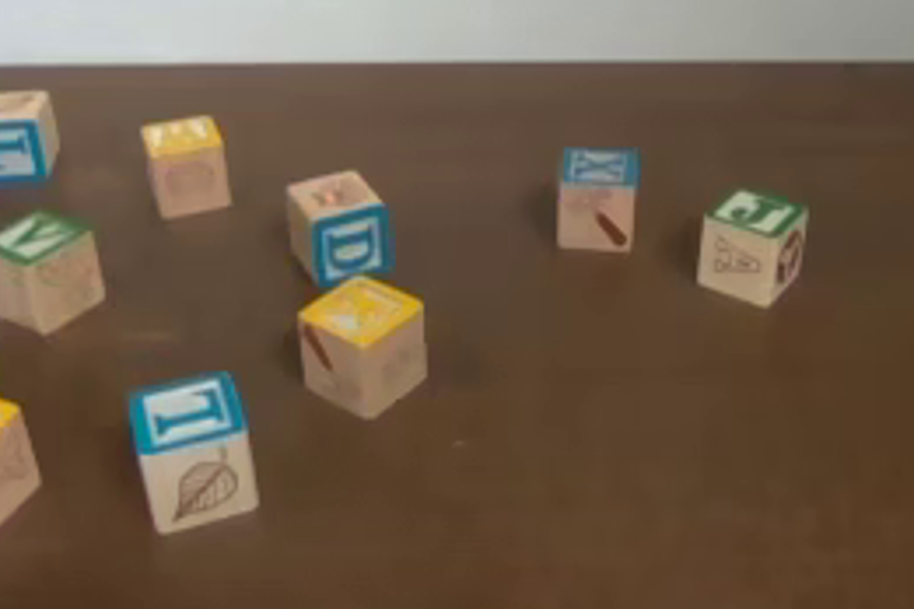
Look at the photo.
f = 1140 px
Query: Which side edge of the frame is the blue-edged cube near (12,117) closest to: right or left?
Result: Left.
Query: Where, right or left, would the blue-edged cube near (12,117) be in a top-bottom flipped copy of the picture?
Result: Left.
Query: A robot reported the blue-edged cube near (12,117) as the less distant object compared with the block near (194,435). Was that report accurate?
Result: No.
Query: If this were one lens of a stereo pair, which would show the larger disparity between left and right images: the blue-edged cube near (12,117) or the block near (194,435)?
Result: The block.
Query: If the camera had to dodge the block near (194,435), which way should it dodge, right or left?
Result: Right.
